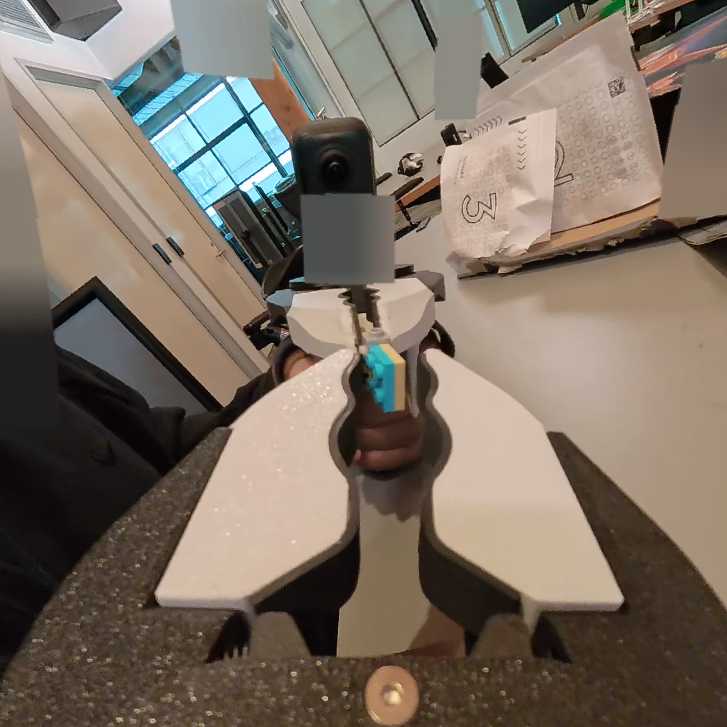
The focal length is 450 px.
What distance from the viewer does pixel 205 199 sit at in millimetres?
5117

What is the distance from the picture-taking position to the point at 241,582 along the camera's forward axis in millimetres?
64

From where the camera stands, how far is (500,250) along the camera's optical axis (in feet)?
1.452

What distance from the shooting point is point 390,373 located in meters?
0.129

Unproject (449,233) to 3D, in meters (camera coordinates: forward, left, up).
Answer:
(0.493, -0.096, 0.142)

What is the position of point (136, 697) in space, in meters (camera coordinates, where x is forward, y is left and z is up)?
(0.052, 0.026, -0.039)

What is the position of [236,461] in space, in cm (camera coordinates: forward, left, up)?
(8.7, 2.4, -1.9)

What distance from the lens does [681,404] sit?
20.5 cm

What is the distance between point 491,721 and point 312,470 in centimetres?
4.9

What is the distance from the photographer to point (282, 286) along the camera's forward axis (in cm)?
63.4

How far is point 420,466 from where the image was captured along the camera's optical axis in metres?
0.280

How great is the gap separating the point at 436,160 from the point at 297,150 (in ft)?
6.894

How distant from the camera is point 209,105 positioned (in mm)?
5069

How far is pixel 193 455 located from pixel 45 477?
19.4 cm

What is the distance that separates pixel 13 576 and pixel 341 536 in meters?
0.187

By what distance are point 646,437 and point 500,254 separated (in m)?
0.279

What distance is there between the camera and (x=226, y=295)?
12.969 ft
